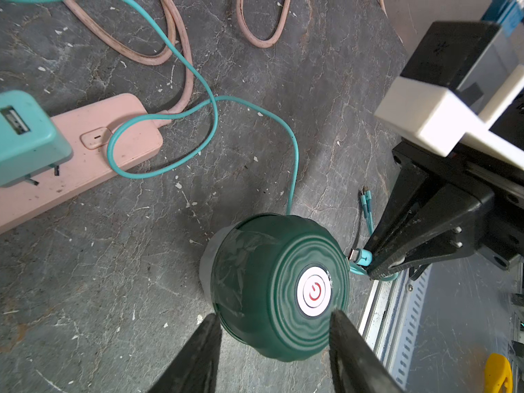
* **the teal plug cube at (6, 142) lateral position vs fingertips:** 4.8in to the left.
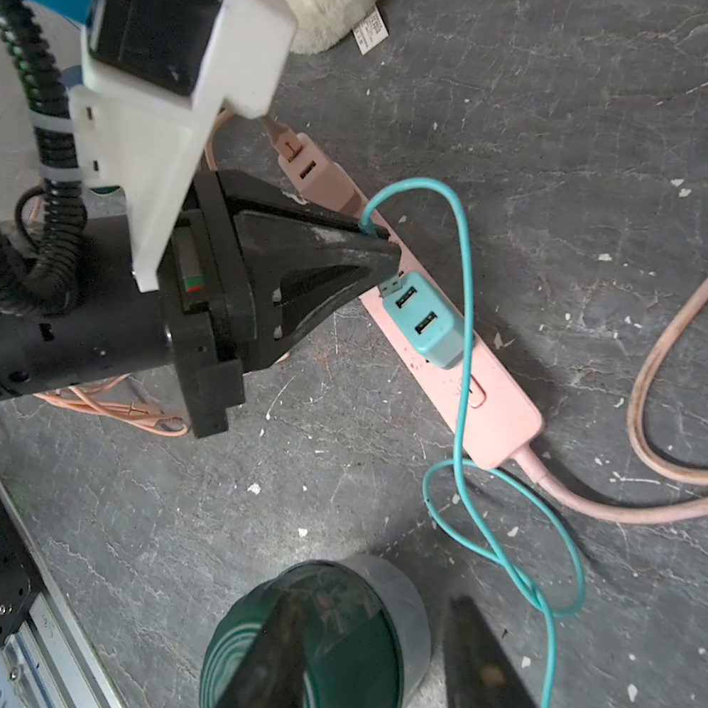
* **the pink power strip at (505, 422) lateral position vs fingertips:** 2.6in to the right.
